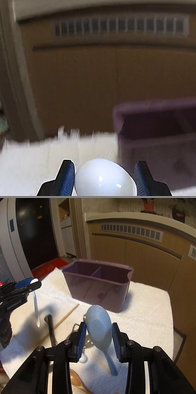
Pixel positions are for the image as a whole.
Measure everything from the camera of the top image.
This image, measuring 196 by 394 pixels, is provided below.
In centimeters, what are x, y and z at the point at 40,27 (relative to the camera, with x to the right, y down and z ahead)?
(-27.9, -34.9, 87.9)

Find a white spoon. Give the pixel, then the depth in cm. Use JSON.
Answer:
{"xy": [103, 190], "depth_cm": 9.7}

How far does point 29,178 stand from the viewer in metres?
0.302

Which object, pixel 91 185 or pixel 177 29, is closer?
pixel 91 185

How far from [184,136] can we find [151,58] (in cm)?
58.1

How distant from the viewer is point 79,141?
0.387 meters

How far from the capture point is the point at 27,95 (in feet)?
3.417

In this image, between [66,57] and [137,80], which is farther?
[66,57]

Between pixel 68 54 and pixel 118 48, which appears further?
pixel 68 54

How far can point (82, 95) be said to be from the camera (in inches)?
37.49

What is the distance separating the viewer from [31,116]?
1089 millimetres

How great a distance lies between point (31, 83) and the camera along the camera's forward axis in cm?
105.5

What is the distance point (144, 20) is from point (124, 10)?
0.294 ft

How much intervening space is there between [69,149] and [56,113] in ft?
2.414

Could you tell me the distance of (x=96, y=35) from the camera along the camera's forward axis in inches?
31.24

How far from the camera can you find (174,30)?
0.663m

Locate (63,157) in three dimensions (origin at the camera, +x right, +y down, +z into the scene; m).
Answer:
(-0.066, 0.110, 0.347)

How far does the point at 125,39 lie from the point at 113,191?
2.383 ft
